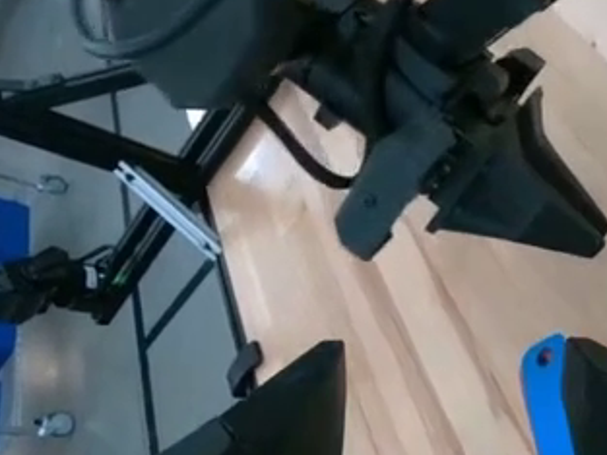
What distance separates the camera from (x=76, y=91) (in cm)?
68.0

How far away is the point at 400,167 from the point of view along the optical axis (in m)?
0.223

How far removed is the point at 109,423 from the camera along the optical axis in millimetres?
2857

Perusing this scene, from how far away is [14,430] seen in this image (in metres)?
3.175

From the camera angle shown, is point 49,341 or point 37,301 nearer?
point 37,301

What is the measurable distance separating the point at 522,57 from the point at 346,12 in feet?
0.342

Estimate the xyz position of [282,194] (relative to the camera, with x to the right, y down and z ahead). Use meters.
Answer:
(-0.020, -0.034, 0.672)

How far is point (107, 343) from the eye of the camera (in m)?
3.107

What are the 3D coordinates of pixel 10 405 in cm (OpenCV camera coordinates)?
(-144.4, 89.6, 329.2)

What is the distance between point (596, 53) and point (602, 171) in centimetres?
8.7

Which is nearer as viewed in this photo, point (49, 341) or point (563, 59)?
point (563, 59)

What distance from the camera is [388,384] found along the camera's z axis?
47.8 centimetres

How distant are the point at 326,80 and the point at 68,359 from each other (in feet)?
11.330

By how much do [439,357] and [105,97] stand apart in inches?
19.53

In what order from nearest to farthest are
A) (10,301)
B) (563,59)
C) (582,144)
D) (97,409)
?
(582,144), (563,59), (10,301), (97,409)

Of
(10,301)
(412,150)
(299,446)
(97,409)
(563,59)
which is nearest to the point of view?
(299,446)

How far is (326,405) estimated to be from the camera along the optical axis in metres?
0.085

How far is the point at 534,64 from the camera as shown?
329 millimetres

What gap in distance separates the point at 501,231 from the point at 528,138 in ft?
0.159

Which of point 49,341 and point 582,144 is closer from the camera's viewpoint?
point 582,144

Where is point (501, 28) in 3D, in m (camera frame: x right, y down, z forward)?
(0.083, -0.084, 0.257)

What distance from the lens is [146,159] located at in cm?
76.9

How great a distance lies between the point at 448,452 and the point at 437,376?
5.4cm
